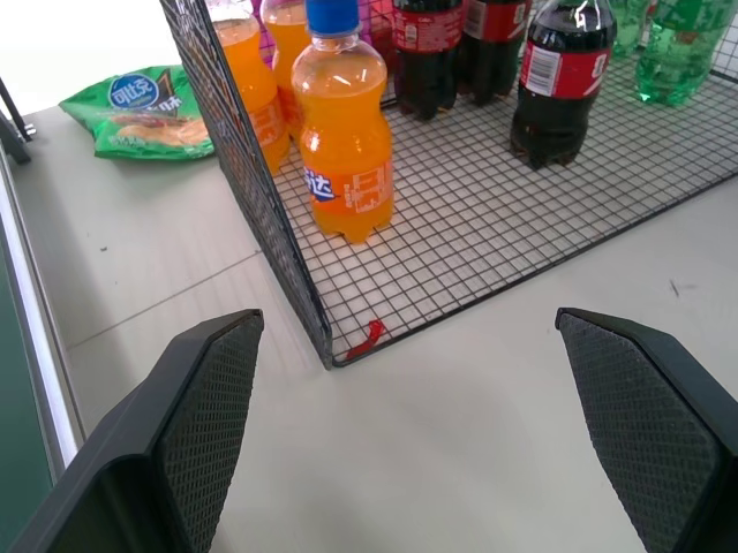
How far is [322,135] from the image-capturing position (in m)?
0.272

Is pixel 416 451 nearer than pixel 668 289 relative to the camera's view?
Yes

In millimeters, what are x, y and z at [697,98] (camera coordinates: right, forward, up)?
(318, 425, 176)

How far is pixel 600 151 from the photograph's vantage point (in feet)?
1.258

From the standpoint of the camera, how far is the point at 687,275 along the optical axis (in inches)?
11.44

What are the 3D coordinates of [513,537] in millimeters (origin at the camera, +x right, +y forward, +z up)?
(66, 201, -116)

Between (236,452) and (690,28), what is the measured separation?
18.42 inches

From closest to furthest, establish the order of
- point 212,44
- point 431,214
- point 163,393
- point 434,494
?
point 163,393
point 212,44
point 434,494
point 431,214

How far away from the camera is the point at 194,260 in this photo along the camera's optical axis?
340 mm

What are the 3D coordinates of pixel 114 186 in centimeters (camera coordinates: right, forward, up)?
(-23.0, 40.9, 8.7)

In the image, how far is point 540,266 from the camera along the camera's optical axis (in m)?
0.307

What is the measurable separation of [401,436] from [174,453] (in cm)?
19.1

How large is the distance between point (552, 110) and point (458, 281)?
0.147 m

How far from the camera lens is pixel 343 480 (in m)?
0.226

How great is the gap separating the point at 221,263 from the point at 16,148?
0.920 feet

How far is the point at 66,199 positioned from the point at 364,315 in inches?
11.99

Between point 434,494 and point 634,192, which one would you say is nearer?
point 434,494

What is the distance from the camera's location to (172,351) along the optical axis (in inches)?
3.03

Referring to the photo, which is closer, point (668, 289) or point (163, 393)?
point (163, 393)

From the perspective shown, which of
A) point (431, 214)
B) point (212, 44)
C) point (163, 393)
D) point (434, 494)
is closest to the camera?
point (163, 393)

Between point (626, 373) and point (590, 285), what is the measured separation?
23.7 centimetres

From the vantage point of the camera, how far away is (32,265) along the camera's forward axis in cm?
26.2

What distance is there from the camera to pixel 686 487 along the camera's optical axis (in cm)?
6.3
